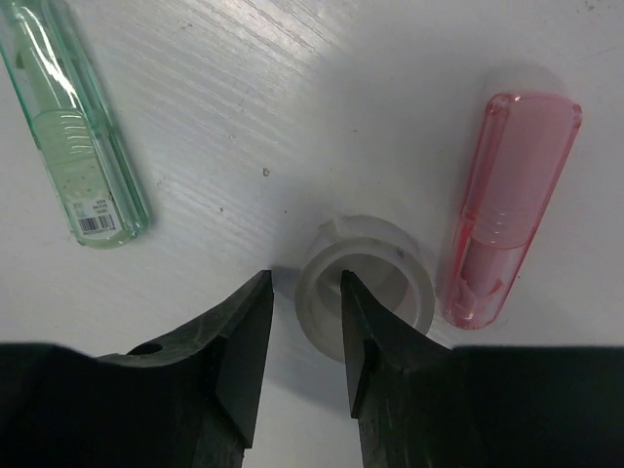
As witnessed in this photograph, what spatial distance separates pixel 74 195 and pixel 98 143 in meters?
0.020

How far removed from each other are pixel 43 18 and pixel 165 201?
0.216ft

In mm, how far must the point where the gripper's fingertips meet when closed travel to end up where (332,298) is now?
13

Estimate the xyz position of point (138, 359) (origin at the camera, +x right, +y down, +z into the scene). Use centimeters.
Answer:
(-3.0, 2.1, 6.3)

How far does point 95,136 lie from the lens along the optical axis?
0.413 ft

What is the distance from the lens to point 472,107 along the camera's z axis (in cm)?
12.3

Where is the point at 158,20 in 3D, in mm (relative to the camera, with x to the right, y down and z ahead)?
(-52, -67, 120)

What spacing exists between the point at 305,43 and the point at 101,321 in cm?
14.2

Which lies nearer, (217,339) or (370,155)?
(217,339)

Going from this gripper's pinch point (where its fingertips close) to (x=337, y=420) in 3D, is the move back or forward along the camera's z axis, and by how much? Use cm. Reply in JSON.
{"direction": "forward", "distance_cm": 2.8}

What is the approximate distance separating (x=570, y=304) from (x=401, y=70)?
110 mm

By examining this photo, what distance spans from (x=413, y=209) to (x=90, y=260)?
0.130m

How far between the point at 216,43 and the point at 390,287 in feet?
0.342

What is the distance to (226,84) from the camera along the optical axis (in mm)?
126

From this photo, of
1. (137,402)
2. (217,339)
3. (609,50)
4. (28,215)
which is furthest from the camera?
(28,215)

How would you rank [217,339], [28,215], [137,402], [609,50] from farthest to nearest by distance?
1. [28,215]
2. [609,50]
3. [217,339]
4. [137,402]

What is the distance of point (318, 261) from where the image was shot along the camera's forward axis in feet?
0.444

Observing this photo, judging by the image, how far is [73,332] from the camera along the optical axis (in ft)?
0.558

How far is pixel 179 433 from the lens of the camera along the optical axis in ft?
0.203

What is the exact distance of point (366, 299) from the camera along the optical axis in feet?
0.360

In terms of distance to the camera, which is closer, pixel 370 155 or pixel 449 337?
pixel 370 155

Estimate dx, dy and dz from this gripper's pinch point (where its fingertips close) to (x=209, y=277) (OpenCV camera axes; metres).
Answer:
(-0.039, -0.001, 0.005)

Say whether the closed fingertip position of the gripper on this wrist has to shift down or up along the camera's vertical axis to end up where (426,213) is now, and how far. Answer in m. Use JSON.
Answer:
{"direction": "up", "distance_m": 0.026}

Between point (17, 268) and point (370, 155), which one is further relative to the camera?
point (17, 268)

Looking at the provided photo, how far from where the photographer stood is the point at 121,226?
0.442ft

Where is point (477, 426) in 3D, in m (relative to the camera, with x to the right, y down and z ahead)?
(0.013, 0.016, 0.031)

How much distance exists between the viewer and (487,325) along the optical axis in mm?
143
